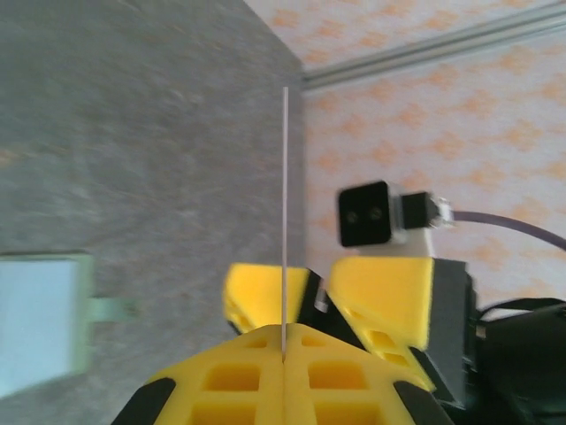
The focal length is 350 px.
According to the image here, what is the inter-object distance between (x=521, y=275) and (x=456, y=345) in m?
0.581

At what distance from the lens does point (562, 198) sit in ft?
1.903

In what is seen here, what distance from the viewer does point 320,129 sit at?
821mm

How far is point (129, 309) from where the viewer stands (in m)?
0.357

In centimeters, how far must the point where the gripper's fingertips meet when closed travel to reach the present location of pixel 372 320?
4.3

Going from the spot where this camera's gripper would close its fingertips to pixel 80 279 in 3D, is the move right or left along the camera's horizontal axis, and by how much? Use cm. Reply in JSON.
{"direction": "left", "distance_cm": 18.1}

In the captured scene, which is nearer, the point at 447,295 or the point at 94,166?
the point at 447,295

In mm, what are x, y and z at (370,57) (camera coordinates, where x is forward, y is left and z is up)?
(748, -199, 335)

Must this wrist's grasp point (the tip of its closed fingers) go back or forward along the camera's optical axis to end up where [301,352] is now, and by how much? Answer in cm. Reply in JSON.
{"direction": "back", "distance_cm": 2.0}

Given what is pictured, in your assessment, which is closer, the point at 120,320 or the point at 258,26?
the point at 120,320

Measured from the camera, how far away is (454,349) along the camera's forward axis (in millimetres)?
129

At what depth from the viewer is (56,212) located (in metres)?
0.299

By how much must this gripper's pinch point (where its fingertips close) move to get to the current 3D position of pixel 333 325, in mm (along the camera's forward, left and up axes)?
(116, -32, -33)

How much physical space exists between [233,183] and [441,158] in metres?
0.425

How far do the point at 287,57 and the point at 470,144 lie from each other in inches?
15.70

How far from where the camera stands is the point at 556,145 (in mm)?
593

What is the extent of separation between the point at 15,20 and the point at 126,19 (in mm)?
117

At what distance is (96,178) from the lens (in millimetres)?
334

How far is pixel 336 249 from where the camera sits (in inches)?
29.94

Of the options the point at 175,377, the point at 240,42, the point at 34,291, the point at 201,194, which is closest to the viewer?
the point at 175,377

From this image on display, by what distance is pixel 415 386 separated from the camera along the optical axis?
0.061m

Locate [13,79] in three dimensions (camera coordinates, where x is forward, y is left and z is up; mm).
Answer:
(276, 212, 107)

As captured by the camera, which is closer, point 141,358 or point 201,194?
point 141,358

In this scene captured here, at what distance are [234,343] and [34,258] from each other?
27.8 centimetres

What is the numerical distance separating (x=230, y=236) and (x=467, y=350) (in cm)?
40.0

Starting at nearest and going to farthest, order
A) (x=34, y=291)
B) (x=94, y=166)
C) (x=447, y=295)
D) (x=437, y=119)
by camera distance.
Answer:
(x=447, y=295) < (x=34, y=291) < (x=94, y=166) < (x=437, y=119)

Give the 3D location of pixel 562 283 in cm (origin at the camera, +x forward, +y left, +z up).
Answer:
(56.5, -46.6, -11.5)
